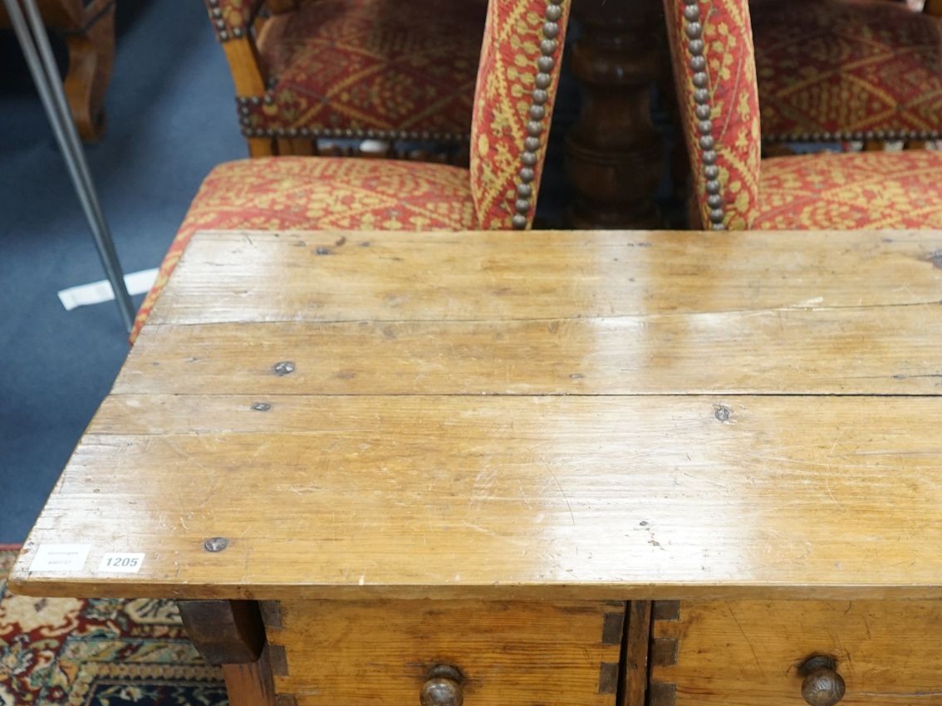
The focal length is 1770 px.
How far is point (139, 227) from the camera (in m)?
3.142
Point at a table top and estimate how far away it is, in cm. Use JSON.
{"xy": [625, 427], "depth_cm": 159.4}
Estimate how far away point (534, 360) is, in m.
1.675
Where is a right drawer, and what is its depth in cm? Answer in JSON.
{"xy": [817, 669], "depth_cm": 153.7}
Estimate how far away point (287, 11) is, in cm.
275.9
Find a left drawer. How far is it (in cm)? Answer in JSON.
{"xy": [445, 675], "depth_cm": 153.8}
